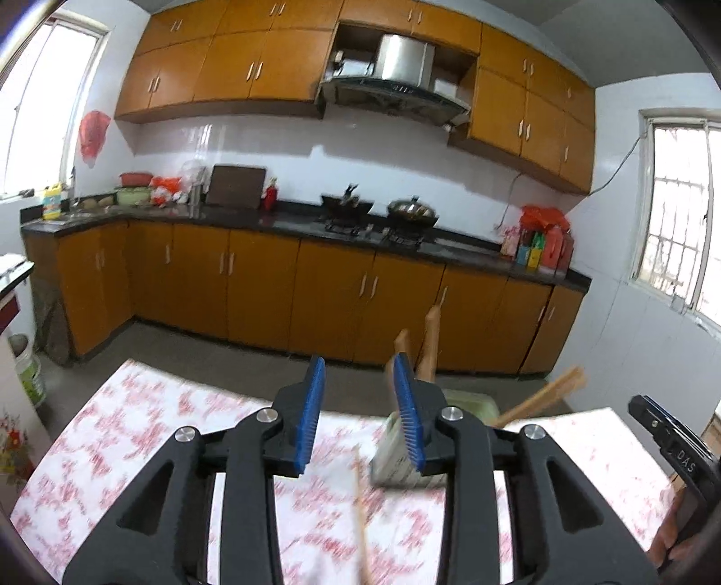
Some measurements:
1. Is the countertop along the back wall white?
No, it's dark.
2. Can you tell how far the surface at [467, 175] is from the camera (meters)?
1.80
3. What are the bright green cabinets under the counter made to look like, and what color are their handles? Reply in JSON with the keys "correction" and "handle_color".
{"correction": "The cabinets under the counter are brown, not bright green; they look like wood.", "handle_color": "silver"}
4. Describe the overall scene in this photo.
This is a kitchen with brown cabinets above and below a dark counter, a range hood over a stove with pans on it, and windows on both sides. In the foreground, a table with a pink and white floral pattern holds a light-colored container with wooden sticks in it. Black gripper fingers with blue pads reach in from the bottom of the view.
5. How far away does the surface at [488, 69] sit from the point where this was shot (meters)?
1.20
6. Estimate the camera's range to the point near [397, 450]. [meters]
0.28
